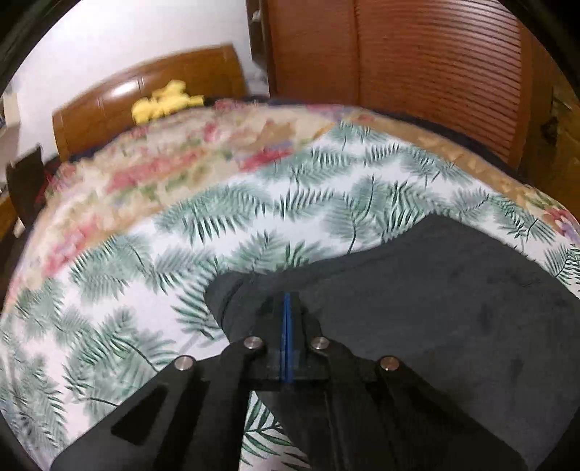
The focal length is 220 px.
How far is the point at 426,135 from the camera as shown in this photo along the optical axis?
0.421 m

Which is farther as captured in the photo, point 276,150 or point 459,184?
point 276,150

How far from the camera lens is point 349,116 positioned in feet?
1.710

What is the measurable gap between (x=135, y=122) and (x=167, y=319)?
1393 millimetres

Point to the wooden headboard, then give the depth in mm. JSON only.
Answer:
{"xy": [145, 94], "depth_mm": 988}

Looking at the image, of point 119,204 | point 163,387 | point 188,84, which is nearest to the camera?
point 163,387

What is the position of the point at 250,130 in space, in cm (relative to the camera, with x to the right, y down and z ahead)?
(-12.0, -35.4, 64.0)

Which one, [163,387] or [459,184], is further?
[459,184]

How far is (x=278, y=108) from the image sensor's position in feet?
2.494

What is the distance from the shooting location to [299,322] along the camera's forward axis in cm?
9.8

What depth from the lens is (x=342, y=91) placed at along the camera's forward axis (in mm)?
809

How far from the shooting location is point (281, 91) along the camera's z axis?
46.50 inches

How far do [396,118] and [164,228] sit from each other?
64.1 cm

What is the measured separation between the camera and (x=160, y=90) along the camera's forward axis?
3.354 feet

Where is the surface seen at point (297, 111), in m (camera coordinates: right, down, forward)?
(0.030, -0.428, 0.642)

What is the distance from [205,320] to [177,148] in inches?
29.06

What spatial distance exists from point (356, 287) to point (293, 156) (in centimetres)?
35.3

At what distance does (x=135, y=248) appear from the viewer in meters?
0.294
